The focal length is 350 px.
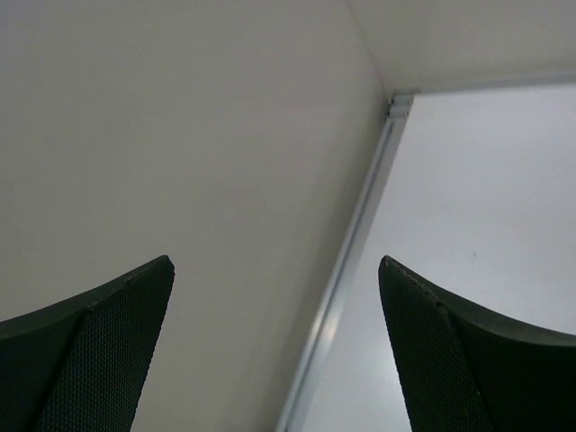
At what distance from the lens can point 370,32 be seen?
584 millimetres

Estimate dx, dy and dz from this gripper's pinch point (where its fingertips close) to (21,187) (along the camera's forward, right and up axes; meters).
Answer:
(0.096, -0.181, 0.039)

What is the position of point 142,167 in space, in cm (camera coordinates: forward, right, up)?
(31.5, -13.0, 4.6)

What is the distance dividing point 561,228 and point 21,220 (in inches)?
22.13

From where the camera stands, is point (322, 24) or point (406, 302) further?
point (322, 24)

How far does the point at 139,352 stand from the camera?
0.113 metres

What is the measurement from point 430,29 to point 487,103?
0.497 ft

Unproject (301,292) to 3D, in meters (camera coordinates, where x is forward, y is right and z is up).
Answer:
(0.556, 0.022, -0.114)

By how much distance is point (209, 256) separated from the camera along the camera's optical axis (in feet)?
1.296

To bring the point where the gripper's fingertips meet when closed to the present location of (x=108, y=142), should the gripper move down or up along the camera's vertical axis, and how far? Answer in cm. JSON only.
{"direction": "up", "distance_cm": 8.0}

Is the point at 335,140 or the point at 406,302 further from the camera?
the point at 335,140

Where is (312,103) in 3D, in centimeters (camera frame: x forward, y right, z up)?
(50.3, 3.5, 16.6)

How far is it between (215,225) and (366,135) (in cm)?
37.5

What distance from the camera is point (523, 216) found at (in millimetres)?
463

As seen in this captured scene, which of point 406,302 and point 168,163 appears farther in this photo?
point 168,163

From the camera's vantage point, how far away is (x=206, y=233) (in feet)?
1.267

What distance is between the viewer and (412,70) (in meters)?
0.625

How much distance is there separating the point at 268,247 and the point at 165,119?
21.6cm

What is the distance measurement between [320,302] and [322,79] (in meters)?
0.348

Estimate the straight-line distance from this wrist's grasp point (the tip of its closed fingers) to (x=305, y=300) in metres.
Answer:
0.430

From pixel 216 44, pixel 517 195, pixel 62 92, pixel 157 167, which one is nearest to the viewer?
pixel 62 92

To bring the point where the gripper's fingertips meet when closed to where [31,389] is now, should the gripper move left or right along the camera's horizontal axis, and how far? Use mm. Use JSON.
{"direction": "left", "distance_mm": 43}

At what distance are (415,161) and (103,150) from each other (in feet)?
1.544

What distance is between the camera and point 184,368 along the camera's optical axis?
39.1 cm

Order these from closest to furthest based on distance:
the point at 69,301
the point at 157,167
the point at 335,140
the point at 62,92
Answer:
1. the point at 69,301
2. the point at 62,92
3. the point at 157,167
4. the point at 335,140

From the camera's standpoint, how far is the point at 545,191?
46.5 centimetres

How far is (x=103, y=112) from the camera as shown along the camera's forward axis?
281 millimetres
